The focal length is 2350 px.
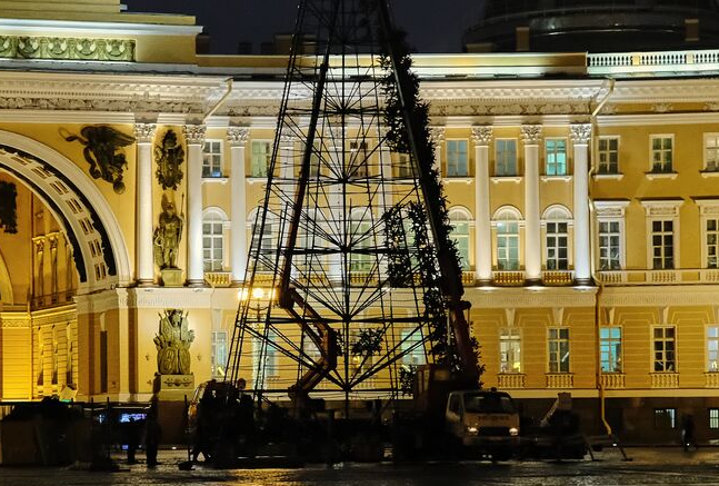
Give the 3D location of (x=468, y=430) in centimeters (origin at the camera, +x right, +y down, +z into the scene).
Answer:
(257, 443, 5524)

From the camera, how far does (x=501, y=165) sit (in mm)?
77393

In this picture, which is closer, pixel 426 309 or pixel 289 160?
pixel 426 309

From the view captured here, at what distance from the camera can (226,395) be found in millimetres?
57067

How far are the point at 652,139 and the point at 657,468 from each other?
93.1 ft

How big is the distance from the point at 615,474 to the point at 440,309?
12478mm

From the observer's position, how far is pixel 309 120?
73072 millimetres

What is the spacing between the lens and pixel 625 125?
3039 inches

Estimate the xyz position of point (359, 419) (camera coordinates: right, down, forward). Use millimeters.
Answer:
(0, 4293, 56977)

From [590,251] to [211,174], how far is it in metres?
12.7

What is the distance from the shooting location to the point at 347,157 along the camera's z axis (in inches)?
3009

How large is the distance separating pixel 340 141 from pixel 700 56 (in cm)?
1213

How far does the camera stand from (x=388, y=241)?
6203 centimetres

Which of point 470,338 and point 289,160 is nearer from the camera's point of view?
point 470,338

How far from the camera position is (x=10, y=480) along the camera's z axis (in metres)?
45.8

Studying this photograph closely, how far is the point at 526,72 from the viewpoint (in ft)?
254

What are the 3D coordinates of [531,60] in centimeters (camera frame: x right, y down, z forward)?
(568, -601, 7744)

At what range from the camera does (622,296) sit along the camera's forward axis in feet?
252

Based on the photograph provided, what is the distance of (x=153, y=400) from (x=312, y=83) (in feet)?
37.1

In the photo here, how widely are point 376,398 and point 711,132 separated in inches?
643
